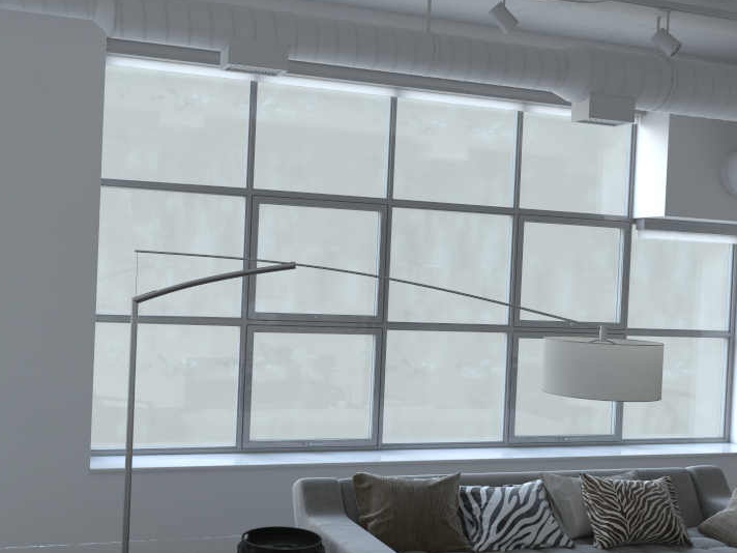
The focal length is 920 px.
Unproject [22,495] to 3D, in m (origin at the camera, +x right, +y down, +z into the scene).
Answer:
(-1.80, 1.14, 4.65)

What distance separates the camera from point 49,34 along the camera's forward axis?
4678 mm

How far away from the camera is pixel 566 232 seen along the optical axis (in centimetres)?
2663

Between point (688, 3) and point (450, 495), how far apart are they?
2.94 metres

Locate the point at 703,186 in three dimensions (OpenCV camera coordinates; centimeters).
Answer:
(222, -59, 628)

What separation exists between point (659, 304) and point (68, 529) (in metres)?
25.1

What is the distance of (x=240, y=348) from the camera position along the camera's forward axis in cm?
543

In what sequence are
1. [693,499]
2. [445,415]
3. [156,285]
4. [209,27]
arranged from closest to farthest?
[209,27]
[693,499]
[156,285]
[445,415]

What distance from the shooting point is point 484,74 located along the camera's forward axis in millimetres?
4888

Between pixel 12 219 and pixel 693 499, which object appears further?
pixel 693 499

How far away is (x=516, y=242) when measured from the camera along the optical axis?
6123mm

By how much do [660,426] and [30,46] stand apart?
1010 inches

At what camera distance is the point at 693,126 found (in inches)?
246

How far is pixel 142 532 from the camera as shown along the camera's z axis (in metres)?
4.89

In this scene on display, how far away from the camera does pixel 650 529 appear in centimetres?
457

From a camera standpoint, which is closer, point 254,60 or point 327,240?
point 254,60

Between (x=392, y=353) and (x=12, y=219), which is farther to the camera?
(x=392, y=353)

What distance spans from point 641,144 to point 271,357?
14.9 meters

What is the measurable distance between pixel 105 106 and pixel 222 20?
15462mm

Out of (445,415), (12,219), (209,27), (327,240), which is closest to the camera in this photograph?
(209,27)

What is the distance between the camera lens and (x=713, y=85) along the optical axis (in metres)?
5.35

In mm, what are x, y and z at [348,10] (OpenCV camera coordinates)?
(-118, -1525, 5307)

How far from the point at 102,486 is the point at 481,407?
2015 cm
